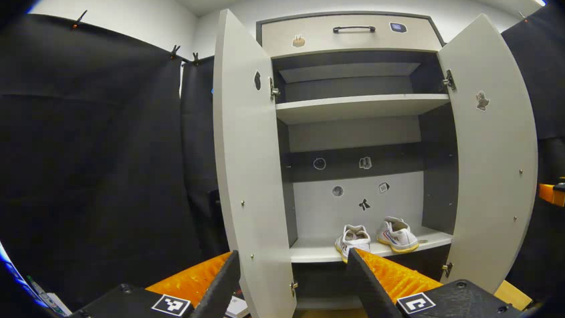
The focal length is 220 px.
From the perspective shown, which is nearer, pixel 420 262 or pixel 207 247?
pixel 420 262

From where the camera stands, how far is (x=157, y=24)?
1.204 meters

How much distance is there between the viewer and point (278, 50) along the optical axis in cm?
49.6

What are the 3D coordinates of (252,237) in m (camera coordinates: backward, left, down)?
(-0.311, 0.048, 0.138)

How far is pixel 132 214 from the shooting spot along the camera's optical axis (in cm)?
73.0

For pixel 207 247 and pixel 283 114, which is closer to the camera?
pixel 283 114

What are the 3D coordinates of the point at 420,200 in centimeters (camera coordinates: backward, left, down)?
(-66.9, -51.6, 17.8)

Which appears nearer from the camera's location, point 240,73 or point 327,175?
point 240,73

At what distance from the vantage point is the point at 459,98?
0.370m

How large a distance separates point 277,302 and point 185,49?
6.758 feet

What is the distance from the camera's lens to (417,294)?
6.2 cm

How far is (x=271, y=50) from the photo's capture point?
1.642 feet

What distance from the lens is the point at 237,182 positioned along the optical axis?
0.943ft

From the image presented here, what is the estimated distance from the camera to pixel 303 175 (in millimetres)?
751

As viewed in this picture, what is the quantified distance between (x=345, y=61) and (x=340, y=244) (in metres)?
0.585

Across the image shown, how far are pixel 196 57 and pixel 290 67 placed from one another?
0.868m

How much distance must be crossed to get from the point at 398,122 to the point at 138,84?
115.1 centimetres

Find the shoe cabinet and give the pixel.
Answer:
(363, 91)
